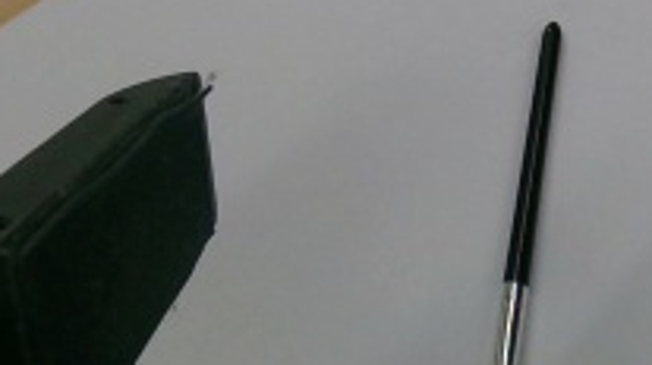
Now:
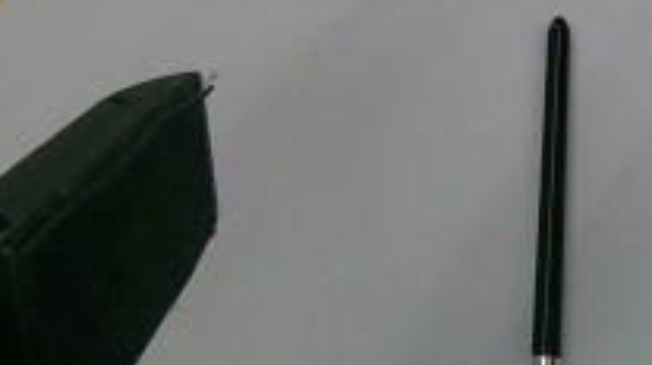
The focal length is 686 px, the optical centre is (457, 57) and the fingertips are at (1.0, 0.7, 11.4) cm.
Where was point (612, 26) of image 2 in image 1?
[604, 34]
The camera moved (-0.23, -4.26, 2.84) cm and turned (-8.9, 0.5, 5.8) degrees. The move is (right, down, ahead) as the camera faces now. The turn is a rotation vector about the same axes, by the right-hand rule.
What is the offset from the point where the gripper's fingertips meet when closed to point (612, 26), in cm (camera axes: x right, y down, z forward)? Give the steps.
Match in image 1: (604, 34)
Lens distortion: small
Without the rotation = (604, 34) rotated by (8.9, -0.5, -5.8) degrees = (592, -89)
Disparity in y = -89 − 26 = -115 px
Pixels from centre = -89 − 57 = -146 px
Depth = (focal length × move down − pixels from centre × move ahead) ÷ disparity = (686 × (-4.26) − (-146) × 2.84) ÷ (-115) = (-2922.36 − (-414.64)) ÷ (-115) = -2507.72 ÷ (-115) = 21.8 cm
Right of the camera = (x − centre x) × depth ÷ focal length = (612 − 457) × 21.8 ÷ 686 = 4.9 cm
Down from the camera = (y − centre y) × depth ÷ focal length = (26 − 57) × 21.8 ÷ 686 = -1.0 cm
From the fingertips = (right, down, depth) − fingertips = (4.9, -1.0, 21.8) − (1.0, 0.7, 11.4) = (3.9, -1.7, 10.4) cm
Between the fingers? no
